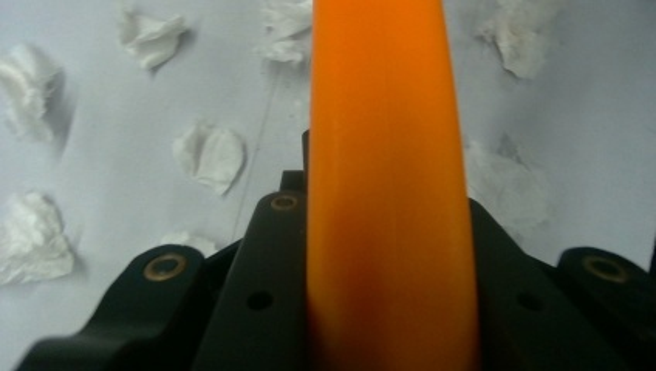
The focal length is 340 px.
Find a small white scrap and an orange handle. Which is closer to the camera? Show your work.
Small white scrap: at (34, 251), depth: about 17.4 cm
Orange handle: at (392, 282), depth: about 5.9 cm
Depths: 5.9 < 17.4
Answer: orange handle
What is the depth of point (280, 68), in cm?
17.6
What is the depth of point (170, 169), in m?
0.176
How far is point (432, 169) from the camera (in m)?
0.065
